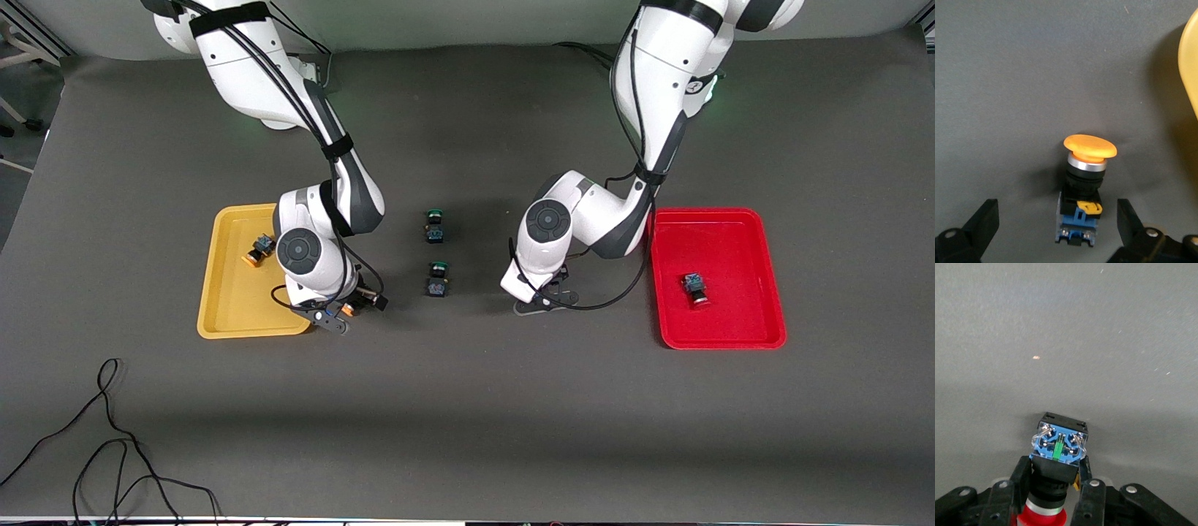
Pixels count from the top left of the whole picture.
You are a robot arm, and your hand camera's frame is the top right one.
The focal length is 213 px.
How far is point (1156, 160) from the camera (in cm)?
18.0
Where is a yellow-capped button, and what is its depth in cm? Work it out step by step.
Position in the image: (1090, 146)
Opposite edges: (1063, 143), (1116, 154)
Span in the image = sqrt((1116 - 1063)^2 + (154 - 143)^2) = 54 px
True span: about 3.9 cm
Depth = focal length * true span / span in the image = 213 * 3.9 / 54 = 15.4 cm
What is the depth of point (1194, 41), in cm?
12.6
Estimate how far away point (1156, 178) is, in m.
0.184
